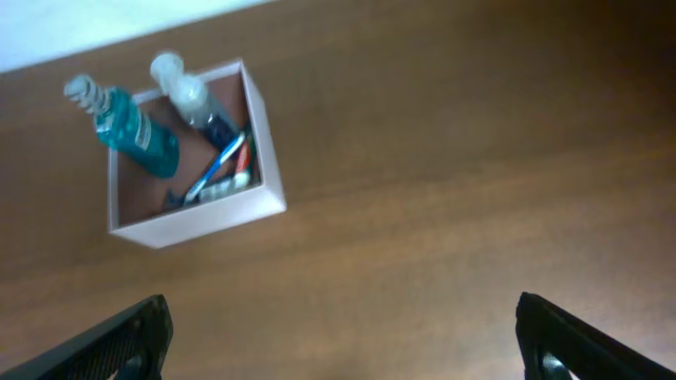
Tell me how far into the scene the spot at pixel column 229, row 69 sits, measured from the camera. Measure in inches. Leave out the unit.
18.3
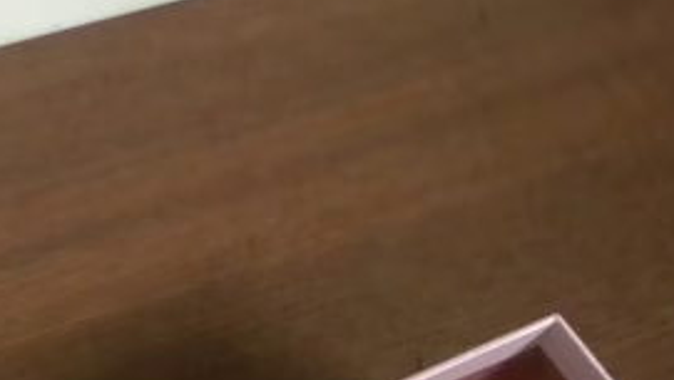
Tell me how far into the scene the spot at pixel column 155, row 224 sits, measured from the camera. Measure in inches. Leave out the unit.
12.0
